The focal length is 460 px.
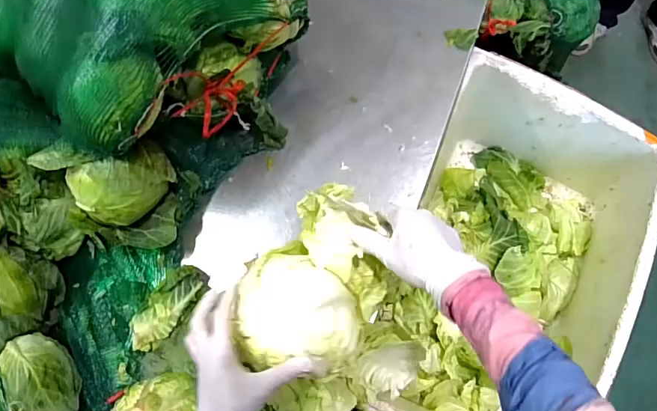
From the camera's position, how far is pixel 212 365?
43.1 centimetres

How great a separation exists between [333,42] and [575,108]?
450 millimetres

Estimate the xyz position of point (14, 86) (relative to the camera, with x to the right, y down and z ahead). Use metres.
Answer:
(-0.479, -0.217, 0.581)

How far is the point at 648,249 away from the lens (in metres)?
0.643

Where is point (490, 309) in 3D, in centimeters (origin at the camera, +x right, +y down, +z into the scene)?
(13.9, 8.4, 36.8)

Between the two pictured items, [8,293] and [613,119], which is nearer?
[8,293]

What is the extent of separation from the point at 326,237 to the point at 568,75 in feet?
4.932

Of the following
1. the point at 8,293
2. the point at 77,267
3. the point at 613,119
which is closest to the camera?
the point at 8,293

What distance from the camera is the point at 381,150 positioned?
64.3 centimetres

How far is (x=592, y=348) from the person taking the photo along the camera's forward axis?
2.207 feet

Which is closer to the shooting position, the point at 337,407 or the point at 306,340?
the point at 306,340

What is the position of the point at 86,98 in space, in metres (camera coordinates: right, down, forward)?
(-0.266, -0.133, 0.458)

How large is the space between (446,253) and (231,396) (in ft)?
0.816

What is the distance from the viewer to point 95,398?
1.816 ft

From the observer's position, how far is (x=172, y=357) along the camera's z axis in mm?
562

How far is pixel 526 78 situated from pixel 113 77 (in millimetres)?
676

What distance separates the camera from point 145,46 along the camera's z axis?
1.525ft

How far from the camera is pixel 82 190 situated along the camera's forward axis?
553mm

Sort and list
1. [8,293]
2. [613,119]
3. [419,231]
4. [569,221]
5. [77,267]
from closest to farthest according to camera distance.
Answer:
1. [419,231]
2. [8,293]
3. [77,267]
4. [613,119]
5. [569,221]

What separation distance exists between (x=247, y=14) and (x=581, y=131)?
64.7cm

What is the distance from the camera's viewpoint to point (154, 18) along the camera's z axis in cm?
45.9

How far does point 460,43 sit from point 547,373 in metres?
0.540
